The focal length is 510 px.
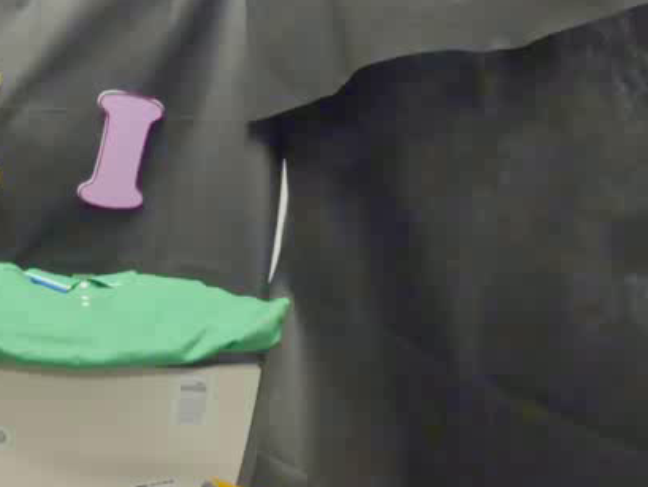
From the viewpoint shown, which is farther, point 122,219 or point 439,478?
point 122,219

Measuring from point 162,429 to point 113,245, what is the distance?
65.2cm

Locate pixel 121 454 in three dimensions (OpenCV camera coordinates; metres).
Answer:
(-0.211, 0.274, 0.496)

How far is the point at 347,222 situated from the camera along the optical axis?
975 mm

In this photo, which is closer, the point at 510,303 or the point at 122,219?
the point at 510,303

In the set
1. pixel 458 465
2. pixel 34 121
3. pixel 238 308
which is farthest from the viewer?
pixel 34 121

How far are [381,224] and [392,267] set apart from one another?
0.086 meters

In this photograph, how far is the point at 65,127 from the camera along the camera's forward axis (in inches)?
37.56

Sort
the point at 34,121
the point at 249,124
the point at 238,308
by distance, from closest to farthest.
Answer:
1. the point at 238,308
2. the point at 34,121
3. the point at 249,124

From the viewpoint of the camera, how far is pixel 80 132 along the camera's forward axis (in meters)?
0.973

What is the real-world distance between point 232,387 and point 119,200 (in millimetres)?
674

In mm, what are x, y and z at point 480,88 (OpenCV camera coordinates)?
(254, -247, 681)

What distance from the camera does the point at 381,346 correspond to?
89.5 centimetres

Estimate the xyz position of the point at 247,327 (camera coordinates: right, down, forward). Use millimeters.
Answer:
(-79, 101, 532)

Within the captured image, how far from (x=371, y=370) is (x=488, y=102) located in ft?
1.823

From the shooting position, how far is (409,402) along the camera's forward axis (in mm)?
827

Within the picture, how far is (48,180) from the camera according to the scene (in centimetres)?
94.8

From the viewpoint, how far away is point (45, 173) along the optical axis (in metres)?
0.943

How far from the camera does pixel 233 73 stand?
1107mm

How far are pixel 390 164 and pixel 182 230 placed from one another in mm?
512

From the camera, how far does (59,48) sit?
919 mm

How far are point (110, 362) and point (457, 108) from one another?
61.8 centimetres

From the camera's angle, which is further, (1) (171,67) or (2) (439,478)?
(1) (171,67)
